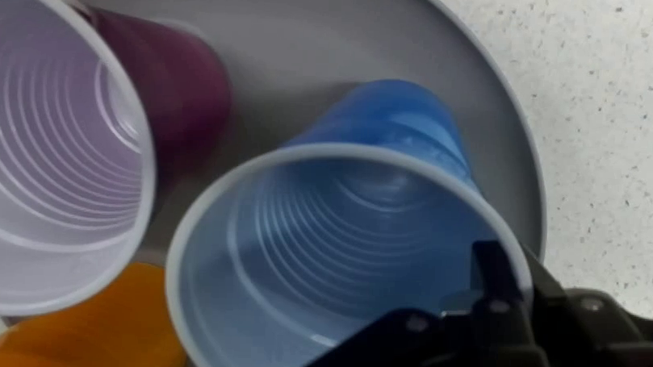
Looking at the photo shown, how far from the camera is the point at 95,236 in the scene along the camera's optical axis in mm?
189

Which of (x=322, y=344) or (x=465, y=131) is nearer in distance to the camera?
(x=322, y=344)

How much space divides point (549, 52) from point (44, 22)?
192 millimetres

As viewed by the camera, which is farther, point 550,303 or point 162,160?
point 162,160

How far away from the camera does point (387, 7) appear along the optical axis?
25.0cm

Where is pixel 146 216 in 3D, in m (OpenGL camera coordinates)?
(-0.046, -0.009, -0.158)

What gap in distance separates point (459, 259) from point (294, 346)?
0.210ft

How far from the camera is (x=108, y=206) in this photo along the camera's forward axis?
214mm

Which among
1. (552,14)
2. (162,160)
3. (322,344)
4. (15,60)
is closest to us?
(162,160)

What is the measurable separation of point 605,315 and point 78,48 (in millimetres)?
219

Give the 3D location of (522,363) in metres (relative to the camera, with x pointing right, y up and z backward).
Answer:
(0.033, -0.030, -0.095)

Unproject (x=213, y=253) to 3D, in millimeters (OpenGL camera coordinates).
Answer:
(-31, -20, -169)

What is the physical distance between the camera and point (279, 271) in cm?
19.4

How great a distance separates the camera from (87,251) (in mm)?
182

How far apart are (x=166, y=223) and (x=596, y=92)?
0.206 m

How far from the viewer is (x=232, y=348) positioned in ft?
0.550

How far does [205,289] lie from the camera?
6.50 inches

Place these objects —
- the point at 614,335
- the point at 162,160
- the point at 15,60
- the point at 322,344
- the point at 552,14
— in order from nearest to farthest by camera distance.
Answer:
1. the point at 614,335
2. the point at 162,160
3. the point at 322,344
4. the point at 15,60
5. the point at 552,14

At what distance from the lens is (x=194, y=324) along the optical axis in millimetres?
160

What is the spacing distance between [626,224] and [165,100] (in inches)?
8.24

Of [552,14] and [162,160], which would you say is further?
[552,14]

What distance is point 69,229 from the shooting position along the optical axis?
0.646 ft

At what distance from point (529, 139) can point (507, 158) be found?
1.5cm
